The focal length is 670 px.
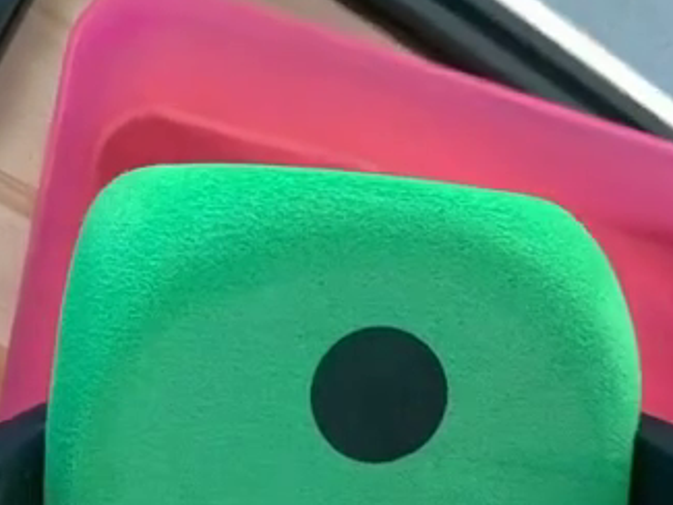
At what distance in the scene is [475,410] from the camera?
85mm

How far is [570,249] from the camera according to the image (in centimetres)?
8.9

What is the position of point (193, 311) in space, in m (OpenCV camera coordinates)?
(-0.017, 0.007, 0.079)

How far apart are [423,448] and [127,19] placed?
104 millimetres

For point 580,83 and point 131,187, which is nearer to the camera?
point 131,187

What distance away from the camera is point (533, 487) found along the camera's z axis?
0.087 metres

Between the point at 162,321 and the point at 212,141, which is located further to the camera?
the point at 212,141

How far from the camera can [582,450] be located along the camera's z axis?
0.088m

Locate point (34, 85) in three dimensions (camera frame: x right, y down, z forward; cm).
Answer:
(-8.6, -4.7, 18.6)

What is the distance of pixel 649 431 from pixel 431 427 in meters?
0.031

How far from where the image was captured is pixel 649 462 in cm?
8.9

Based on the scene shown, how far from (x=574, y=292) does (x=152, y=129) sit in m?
0.145

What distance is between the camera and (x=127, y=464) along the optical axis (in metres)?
0.078

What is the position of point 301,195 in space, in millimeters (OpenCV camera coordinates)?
(-5, -7, 82)

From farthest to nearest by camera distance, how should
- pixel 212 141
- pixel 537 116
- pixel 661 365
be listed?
pixel 661 365, pixel 212 141, pixel 537 116

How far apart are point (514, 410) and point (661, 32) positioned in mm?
1507

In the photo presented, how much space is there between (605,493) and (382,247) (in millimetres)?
44

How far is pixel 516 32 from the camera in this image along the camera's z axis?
0.742 ft

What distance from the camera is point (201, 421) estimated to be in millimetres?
79

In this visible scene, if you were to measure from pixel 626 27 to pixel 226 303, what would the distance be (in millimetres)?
1450

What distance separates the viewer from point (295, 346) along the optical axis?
3.20 inches

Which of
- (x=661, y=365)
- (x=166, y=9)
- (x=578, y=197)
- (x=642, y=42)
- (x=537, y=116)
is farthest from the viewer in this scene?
(x=642, y=42)
